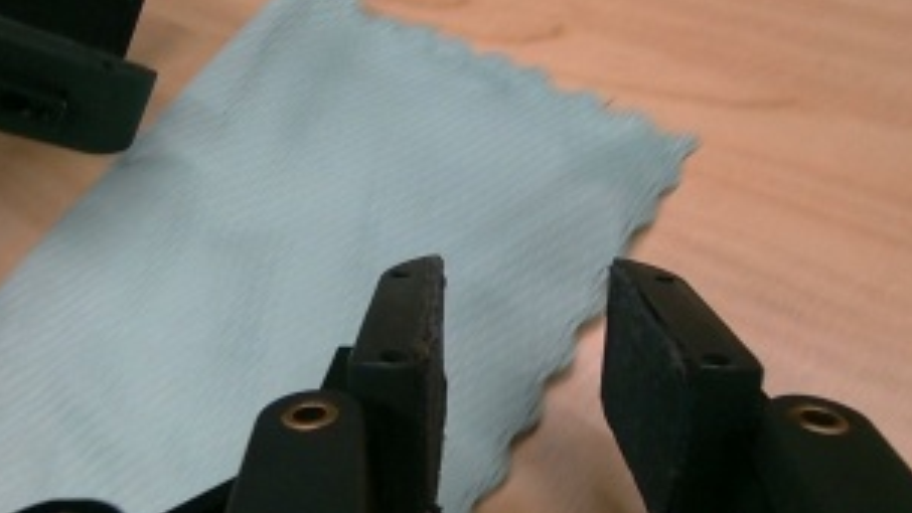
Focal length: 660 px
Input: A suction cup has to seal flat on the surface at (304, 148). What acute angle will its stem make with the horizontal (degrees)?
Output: 90
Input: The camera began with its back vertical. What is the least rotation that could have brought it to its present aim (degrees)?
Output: 55
